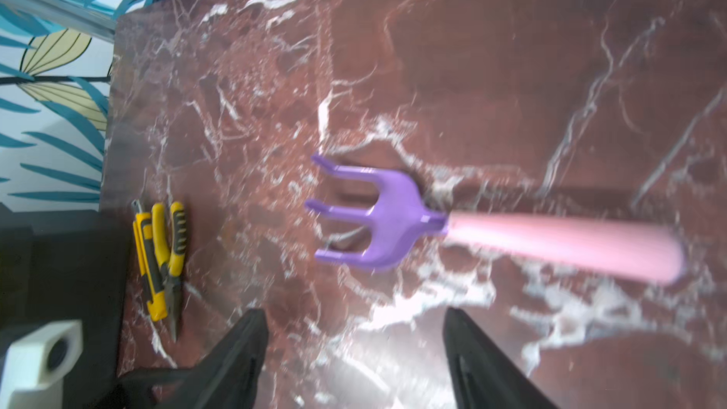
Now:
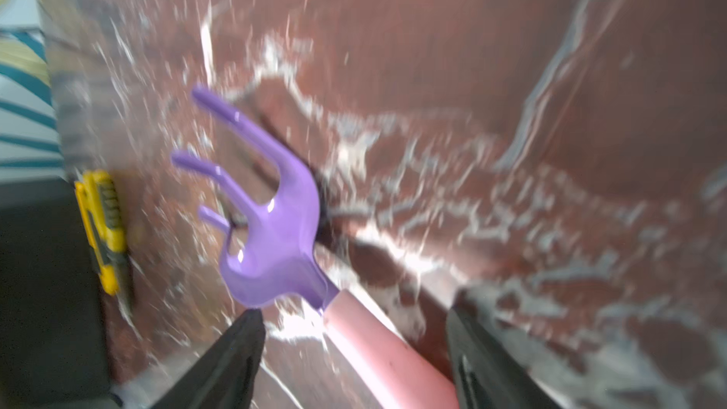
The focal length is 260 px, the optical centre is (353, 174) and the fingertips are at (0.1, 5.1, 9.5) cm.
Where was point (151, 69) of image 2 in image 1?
[258, 125]
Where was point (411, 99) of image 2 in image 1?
[484, 159]
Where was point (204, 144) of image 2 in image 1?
[308, 181]
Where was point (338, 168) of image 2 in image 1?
[432, 197]
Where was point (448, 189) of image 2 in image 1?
[508, 207]
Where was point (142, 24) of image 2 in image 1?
[255, 93]
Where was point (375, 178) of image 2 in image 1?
[459, 203]
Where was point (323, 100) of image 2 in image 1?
[423, 157]
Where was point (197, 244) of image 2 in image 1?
[284, 261]
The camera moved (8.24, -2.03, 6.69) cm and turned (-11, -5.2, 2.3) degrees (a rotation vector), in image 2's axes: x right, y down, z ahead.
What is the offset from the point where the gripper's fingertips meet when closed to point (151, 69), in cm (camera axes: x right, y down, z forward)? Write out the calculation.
In image 1: (258, 125)
Lens distortion: small
Corrected for the turn = (258, 125) rotated by (11, 5.2, -2.3) degrees = (277, 77)
Parallax in x = 277 - 151 = 126 px
Pixels from centre = 277 - 353 = -76 px
Depth = (focal length * move right - pixels from centre * move ahead) / parallax = (260 * 8.24 - (-76) * 6.69) / 126 = (2142.4 - (-508.44)) / 126 = 2650.84 / 126 = 21.0 cm
Right of the camera: about -16.3 cm
Down from the camera: about -7.9 cm
From the fingertips = (right, down, depth) - fingertips = (-16.3, -7.9, 21.0) - (0.1, 5.1, 9.5) = (-16.4, -13.0, 11.5) cm
If I closed now, would that point be between the fingertips? no
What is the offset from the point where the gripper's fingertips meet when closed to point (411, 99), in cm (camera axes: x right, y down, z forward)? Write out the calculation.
In image 1: (484, 159)
Lens distortion: small
Corrected for the turn = (484, 159) rotated by (11, 5.2, -2.3) degrees = (518, 99)
Parallax in x = 518 - 411 = 107 px
Pixels from centre = 518 - 353 = 165 px
Depth = (focal length * move right - pixels from centre * move ahead) / parallax = (260 * 8.24 - 165 * 6.69) / 107 = (2142.4 - 1103.85) / 107 = 1038.55 / 107 = 9.7 cm
Right of the camera: about 2.2 cm
Down from the camera: about -2.6 cm
From the fingertips = (right, down, depth) - fingertips = (2.2, -2.6, 9.7) - (0.1, 5.1, 9.5) = (2.1, -7.7, 0.2) cm
If I closed now, would that point be between the fingertips? no
